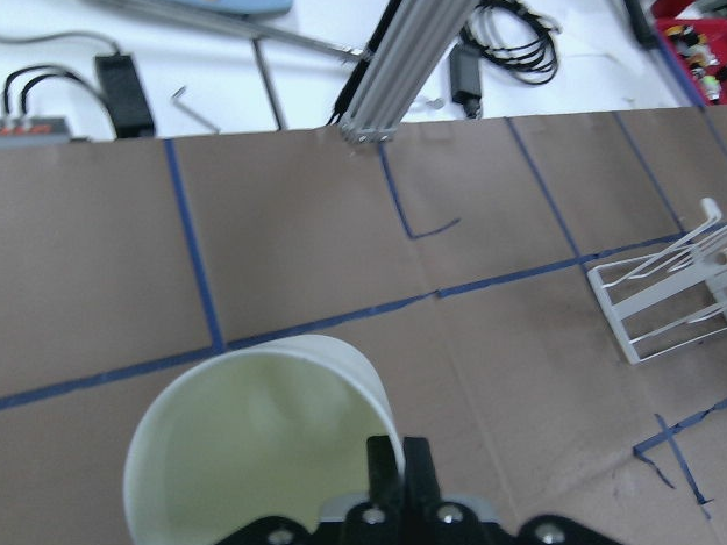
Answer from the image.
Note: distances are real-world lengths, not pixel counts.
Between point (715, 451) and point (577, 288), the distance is 10 in.
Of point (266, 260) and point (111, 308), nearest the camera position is point (111, 308).
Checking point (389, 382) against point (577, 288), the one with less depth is point (389, 382).
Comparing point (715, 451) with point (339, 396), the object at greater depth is point (715, 451).
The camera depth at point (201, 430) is 8 in.
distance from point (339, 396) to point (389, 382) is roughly 14 in
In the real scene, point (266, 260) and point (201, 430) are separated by 15 in, point to point.
